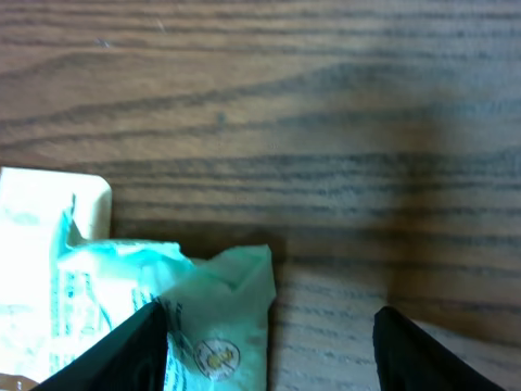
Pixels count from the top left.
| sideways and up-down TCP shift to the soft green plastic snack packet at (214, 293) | left by 1.7 centimetres, up by 1.1 centimetres |
